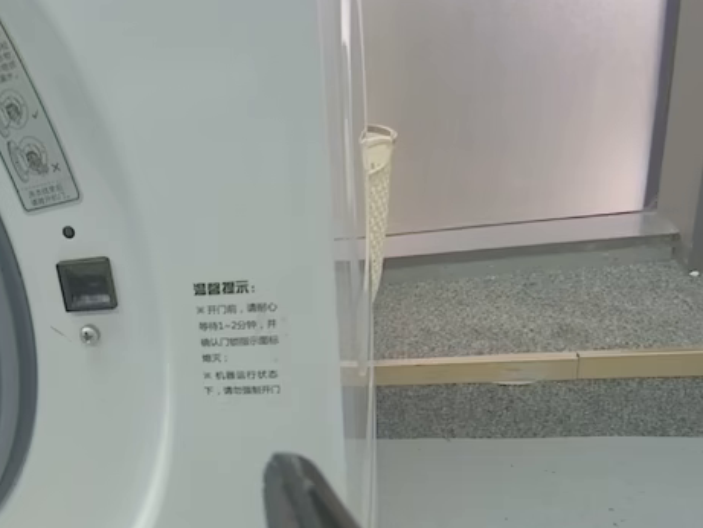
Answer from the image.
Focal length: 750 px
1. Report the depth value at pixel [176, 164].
About 25.3 centimetres
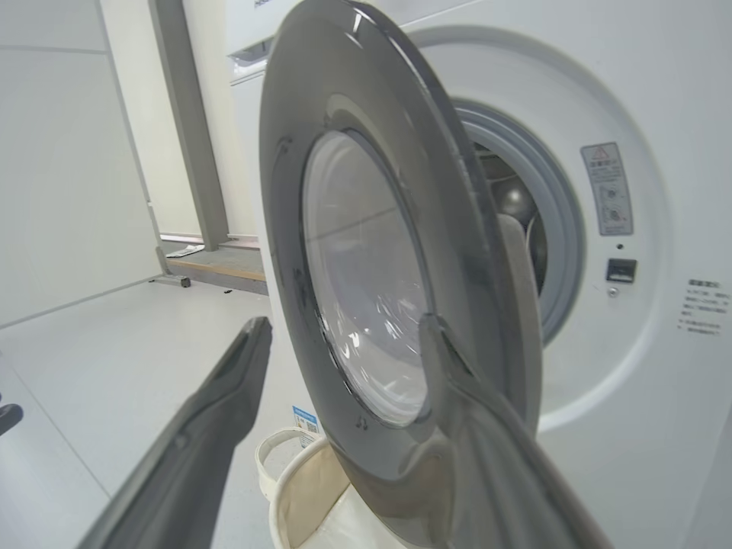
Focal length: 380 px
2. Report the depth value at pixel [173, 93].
About 183.0 centimetres
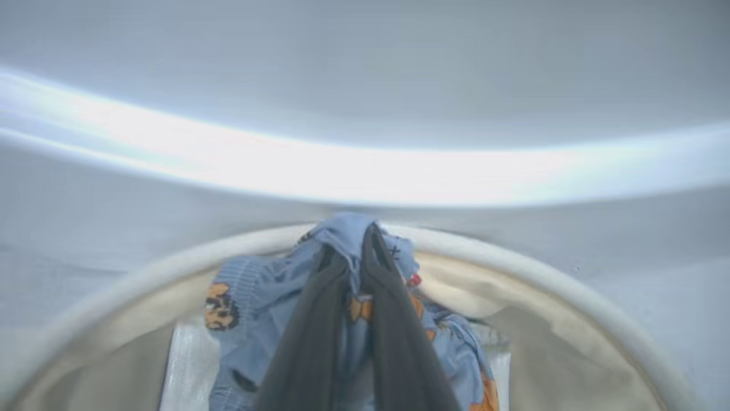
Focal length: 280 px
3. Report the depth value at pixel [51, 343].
About 12.0 centimetres
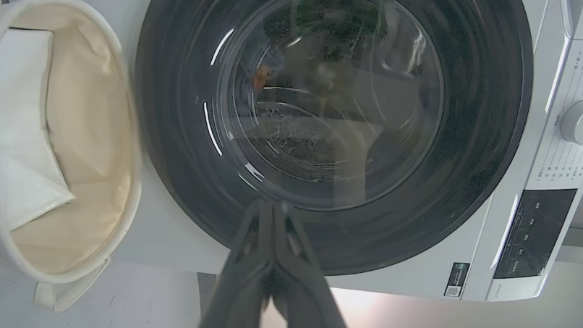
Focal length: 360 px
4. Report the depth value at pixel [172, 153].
About 48.2 centimetres
